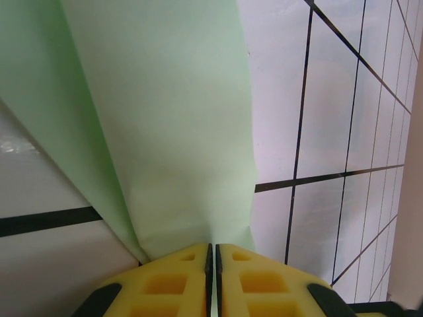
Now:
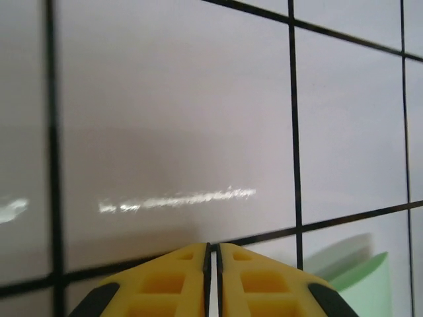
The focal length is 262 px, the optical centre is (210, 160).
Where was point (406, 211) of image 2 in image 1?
[309, 6]
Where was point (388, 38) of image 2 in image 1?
out of view
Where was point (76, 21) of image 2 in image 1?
out of view
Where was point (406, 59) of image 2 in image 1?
out of view
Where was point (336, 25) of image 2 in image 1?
out of view
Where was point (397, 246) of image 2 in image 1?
[296, 38]
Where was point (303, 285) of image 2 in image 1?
on the gripper
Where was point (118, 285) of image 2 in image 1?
on the gripper
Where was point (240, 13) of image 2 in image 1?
out of view
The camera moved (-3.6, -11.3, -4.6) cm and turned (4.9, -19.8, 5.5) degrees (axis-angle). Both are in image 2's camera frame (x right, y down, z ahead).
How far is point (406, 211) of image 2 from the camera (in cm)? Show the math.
Match in image 1: (309, 6)
Lens distortion: small
Corrected for the turn = (309, 6) rotated by (-4.9, 19.8, -5.5) degrees = (405, -8)
Disparity in y = -8 - 211 = -219 px
Pixels from centre = -8 - 160 = -168 px
Depth = (focal length · move down - pixels from centre · move ahead) / disparity = (262 · (-11.3) - (-168) · (-4.6)) / (-219) = (-2960.6 - 772.8) / (-219) = -3733.4 / (-219) = 17.0 cm
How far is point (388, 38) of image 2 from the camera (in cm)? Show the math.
Match in image 1: out of view, so can't triangulate
Depth ≈ 16.3 cm
